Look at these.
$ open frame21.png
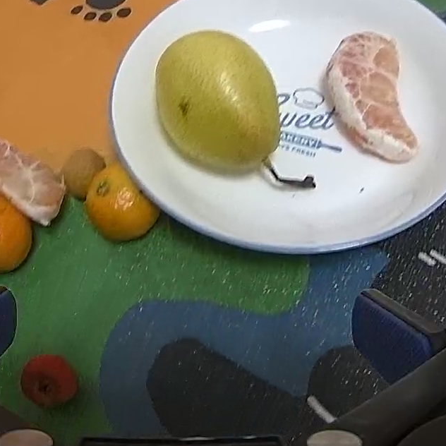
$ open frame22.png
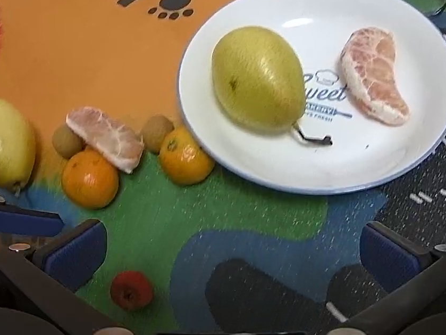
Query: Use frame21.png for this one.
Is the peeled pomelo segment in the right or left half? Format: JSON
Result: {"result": "right"}
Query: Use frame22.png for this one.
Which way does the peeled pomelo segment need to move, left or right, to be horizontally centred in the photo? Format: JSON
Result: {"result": "left"}
